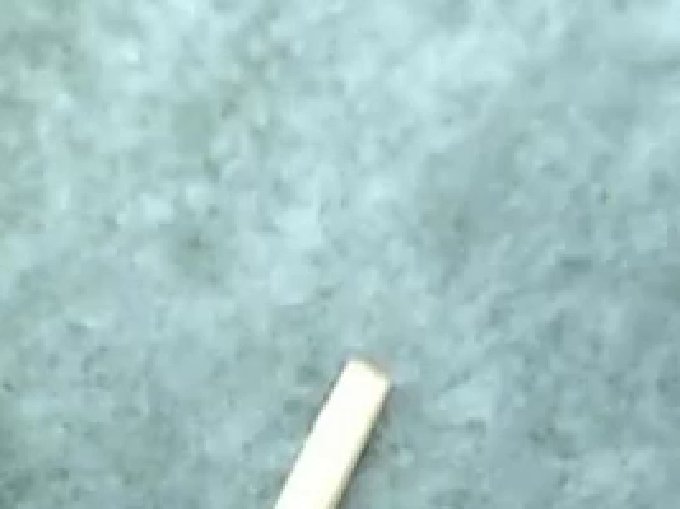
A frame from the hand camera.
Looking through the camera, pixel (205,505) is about 11.3 cm away.
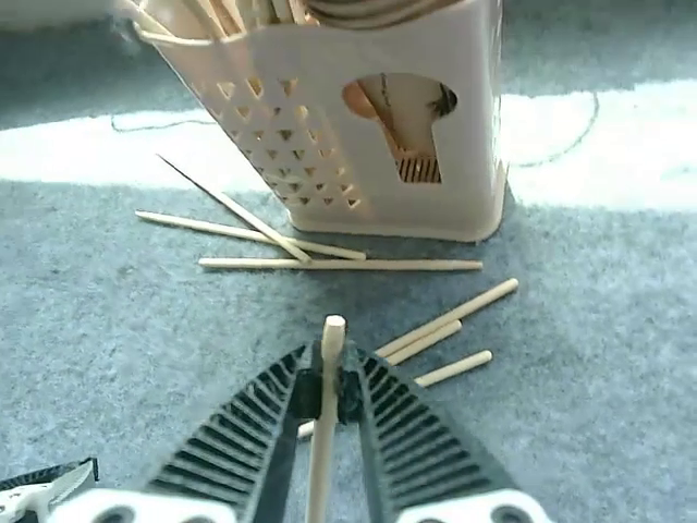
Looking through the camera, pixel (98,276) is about 36.9 cm away.
